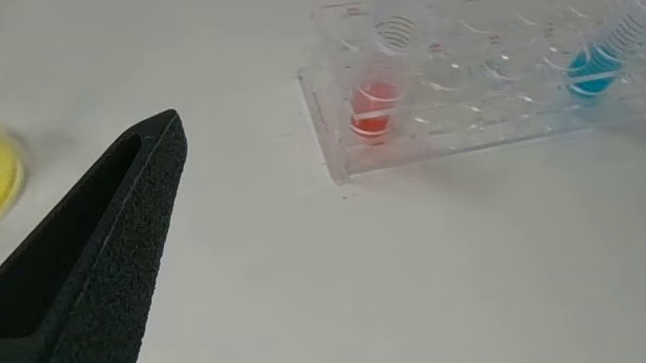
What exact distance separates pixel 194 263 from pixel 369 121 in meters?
0.12

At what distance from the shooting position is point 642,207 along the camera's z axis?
408 mm

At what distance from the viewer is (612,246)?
391 mm

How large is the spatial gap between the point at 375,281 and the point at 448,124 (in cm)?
11.3

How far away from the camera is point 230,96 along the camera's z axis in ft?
1.44

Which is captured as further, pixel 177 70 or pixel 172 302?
pixel 177 70

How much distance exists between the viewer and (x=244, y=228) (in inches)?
15.29

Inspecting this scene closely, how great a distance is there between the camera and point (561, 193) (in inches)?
16.20

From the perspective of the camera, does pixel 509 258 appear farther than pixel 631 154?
No

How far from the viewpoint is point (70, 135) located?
416 mm

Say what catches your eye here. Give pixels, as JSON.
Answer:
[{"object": "clear rack", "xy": [487, 79]}]

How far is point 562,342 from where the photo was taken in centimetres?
35.7

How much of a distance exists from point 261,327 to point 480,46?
0.660 feet

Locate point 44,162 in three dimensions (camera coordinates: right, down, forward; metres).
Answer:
(-0.158, -0.012, 0.405)

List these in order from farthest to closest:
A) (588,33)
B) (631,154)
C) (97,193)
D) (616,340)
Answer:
(631,154) > (588,33) > (616,340) > (97,193)

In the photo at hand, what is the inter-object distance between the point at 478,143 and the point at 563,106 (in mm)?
69

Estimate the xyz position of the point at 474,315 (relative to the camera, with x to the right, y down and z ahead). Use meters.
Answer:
(0.084, 0.074, 0.363)

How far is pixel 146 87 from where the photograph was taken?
17.28 inches
